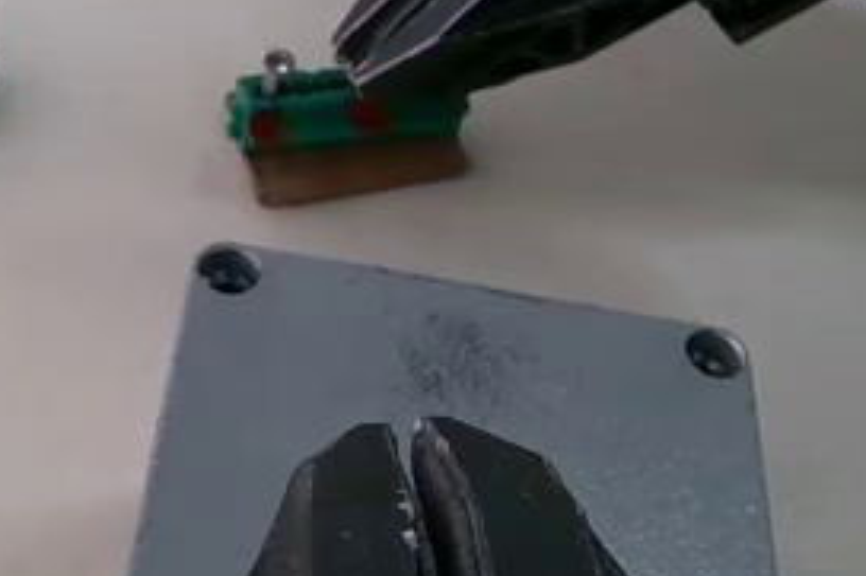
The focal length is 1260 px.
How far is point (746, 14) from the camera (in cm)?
23.7
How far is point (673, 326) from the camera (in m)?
0.155
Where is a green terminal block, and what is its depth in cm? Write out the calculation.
Position in the image: (281, 109)
Endpoints: (227, 101), (466, 101)
Span in pixels = 466 - 227 = 239 px
True span ≈ 4.5 cm
Distance = focal length × true span / span in pixels = 1260 × 4.5 / 239 = 23.7 cm
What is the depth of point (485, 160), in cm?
25.2
